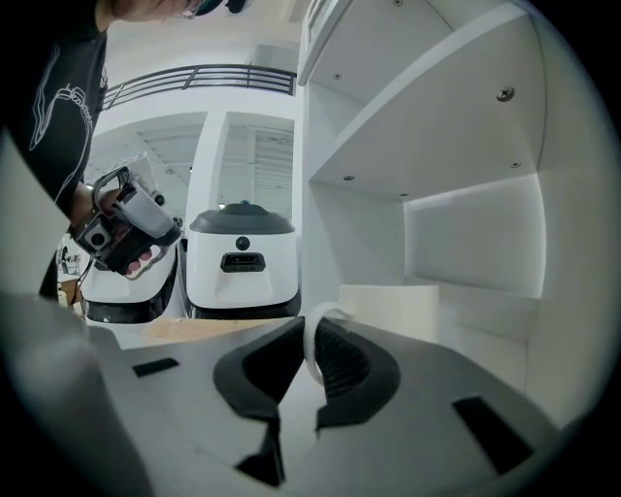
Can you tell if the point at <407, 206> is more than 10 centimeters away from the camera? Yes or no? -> yes
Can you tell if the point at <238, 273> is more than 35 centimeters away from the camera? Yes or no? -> yes
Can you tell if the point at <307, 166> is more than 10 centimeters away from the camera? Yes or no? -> yes
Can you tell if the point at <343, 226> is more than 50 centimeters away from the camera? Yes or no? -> no
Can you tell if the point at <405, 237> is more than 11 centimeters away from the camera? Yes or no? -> yes
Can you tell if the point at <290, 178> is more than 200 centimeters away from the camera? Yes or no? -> yes
